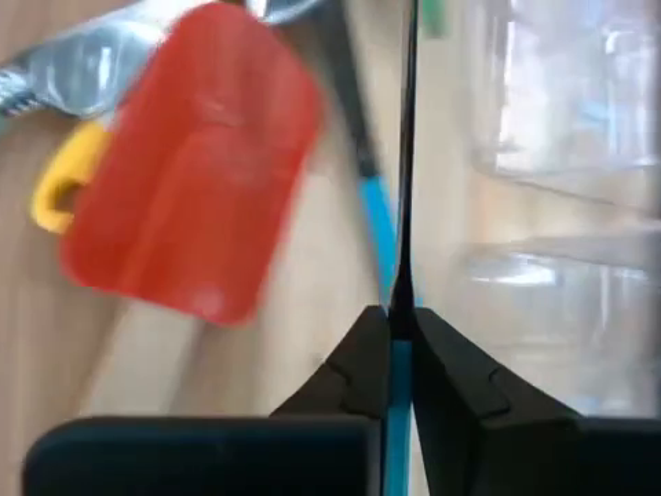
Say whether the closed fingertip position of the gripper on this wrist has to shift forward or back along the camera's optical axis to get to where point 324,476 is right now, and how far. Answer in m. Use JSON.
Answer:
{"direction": "back", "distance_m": 0.073}

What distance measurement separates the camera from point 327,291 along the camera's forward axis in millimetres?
163

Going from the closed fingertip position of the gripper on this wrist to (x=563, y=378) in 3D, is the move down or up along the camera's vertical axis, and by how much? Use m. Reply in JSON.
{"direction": "down", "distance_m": 0.055}

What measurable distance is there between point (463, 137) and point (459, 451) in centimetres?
16.6

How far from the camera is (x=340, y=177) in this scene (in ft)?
0.545

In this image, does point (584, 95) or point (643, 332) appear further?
point (643, 332)

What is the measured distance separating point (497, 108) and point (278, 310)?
149 mm

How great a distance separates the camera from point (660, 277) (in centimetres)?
32.0

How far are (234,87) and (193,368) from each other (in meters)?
0.082

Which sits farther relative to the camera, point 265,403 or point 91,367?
point 265,403

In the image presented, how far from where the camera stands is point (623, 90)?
0.289 metres

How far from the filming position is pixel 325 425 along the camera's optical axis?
0.118 feet

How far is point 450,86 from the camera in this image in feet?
0.650

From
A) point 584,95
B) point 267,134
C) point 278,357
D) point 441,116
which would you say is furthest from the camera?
point 584,95

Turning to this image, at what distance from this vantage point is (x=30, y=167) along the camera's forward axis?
0.116 m

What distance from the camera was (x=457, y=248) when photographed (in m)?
0.200

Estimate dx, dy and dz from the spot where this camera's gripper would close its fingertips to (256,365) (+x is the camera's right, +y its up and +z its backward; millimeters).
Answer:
(-41, -20, -40)

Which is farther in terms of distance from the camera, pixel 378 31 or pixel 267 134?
pixel 378 31

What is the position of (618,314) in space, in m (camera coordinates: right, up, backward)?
(0.191, -0.044, -0.284)

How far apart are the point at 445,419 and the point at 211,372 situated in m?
0.089

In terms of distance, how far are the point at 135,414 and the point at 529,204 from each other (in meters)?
0.202

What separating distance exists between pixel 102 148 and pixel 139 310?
0.046 metres

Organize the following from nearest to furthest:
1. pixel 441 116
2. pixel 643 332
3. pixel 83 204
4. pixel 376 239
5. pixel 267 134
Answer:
1. pixel 83 204
2. pixel 267 134
3. pixel 376 239
4. pixel 441 116
5. pixel 643 332

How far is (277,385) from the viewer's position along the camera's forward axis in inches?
5.99

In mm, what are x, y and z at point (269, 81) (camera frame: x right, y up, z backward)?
(-17, 47, -129)

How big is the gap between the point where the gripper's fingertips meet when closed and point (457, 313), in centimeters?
10.1

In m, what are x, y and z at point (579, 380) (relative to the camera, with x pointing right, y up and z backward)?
(0.148, -0.079, -0.257)
